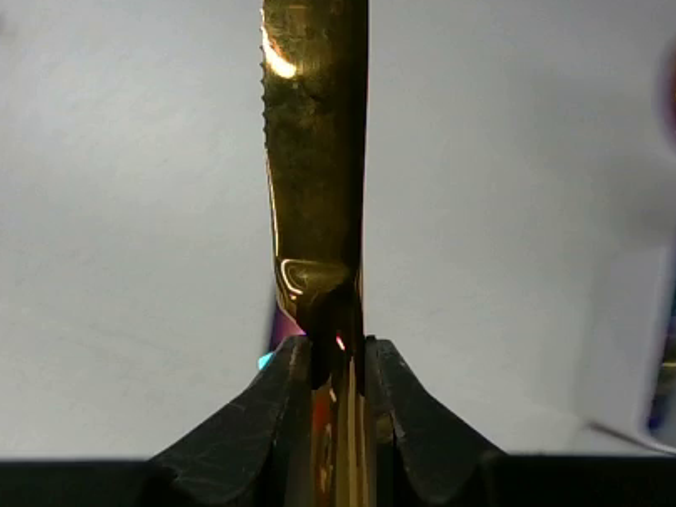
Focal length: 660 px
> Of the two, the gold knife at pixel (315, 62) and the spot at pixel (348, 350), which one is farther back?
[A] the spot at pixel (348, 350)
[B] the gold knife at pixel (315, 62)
A
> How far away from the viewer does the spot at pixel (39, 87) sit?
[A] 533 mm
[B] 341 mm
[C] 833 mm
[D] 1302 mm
B
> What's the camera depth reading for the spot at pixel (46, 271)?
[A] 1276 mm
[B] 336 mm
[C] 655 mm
B
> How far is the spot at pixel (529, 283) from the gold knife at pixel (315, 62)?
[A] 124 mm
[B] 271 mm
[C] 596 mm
B
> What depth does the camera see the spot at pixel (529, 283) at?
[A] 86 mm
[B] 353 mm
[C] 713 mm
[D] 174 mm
B
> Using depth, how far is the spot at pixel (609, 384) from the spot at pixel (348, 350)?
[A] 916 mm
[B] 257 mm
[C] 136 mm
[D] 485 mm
B
